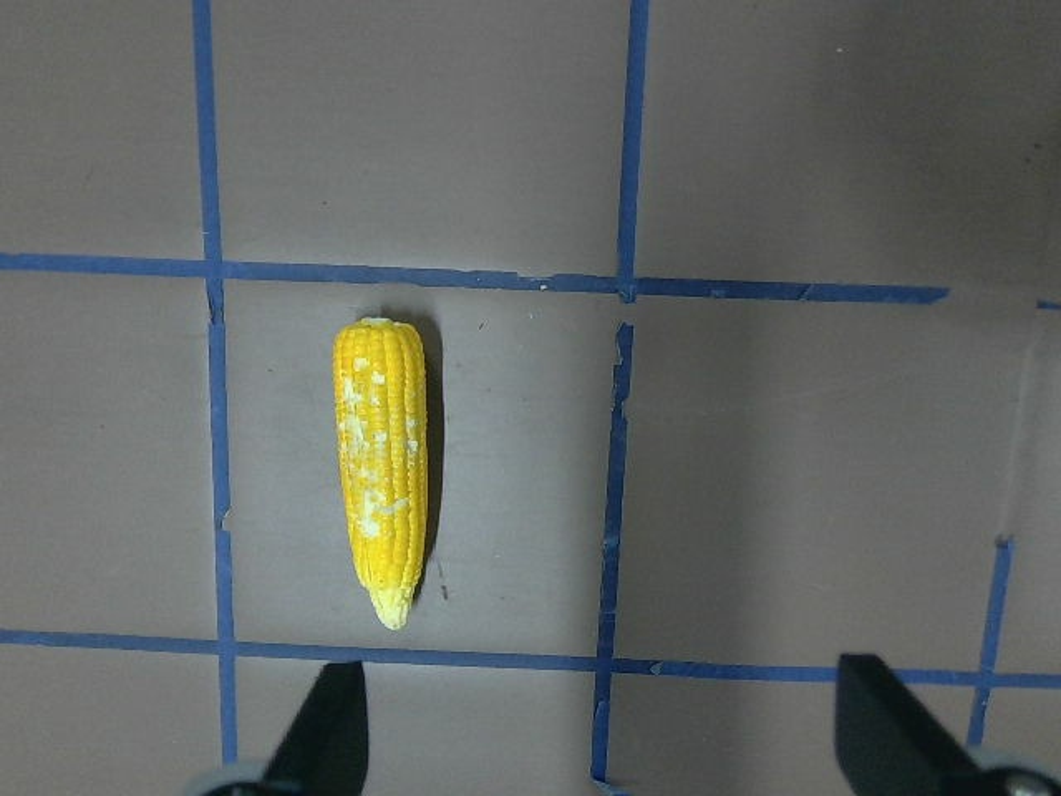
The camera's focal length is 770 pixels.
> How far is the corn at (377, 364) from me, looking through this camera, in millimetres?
Around 404 mm.
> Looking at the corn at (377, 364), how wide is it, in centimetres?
I'd estimate 4.7 cm.
